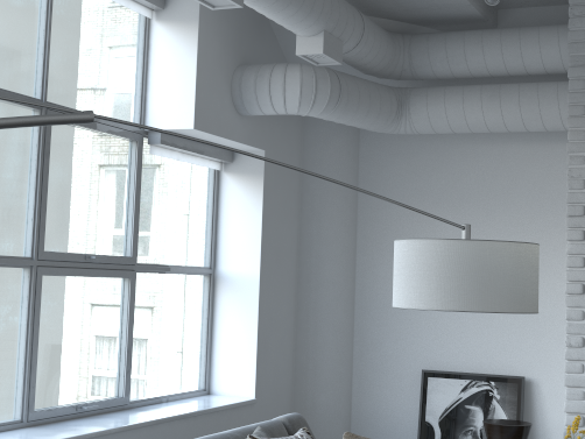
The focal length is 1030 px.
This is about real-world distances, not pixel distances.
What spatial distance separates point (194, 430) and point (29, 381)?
1151 mm

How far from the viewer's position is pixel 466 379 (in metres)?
6.84

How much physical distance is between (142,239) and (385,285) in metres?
32.7

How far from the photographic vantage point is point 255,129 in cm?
649

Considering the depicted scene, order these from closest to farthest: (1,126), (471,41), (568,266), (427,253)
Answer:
(1,126), (427,253), (568,266), (471,41)

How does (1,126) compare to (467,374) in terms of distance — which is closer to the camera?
(1,126)

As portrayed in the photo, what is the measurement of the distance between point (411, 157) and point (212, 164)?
145cm

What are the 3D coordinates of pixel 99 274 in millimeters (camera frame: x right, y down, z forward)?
(-1022, 289, 5508)

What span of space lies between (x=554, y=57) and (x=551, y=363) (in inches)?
77.2

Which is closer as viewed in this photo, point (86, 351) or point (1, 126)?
point (1, 126)

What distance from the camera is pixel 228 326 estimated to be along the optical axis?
6633 millimetres

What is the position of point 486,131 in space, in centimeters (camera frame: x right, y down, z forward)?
(124, -57, 658)

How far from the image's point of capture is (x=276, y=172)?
6.79m

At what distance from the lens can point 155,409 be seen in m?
5.82

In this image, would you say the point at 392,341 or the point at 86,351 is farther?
the point at 86,351

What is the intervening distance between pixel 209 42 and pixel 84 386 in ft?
109

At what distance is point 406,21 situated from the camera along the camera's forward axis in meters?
6.84

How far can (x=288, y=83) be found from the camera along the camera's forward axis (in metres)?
6.05

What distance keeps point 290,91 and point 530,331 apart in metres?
2.26

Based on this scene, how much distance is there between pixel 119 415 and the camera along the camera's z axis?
5529mm

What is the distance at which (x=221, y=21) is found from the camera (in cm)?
605

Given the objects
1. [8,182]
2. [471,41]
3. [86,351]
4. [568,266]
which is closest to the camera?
[568,266]

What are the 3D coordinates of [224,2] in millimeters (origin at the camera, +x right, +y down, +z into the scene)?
(-315, -1003, 4748)
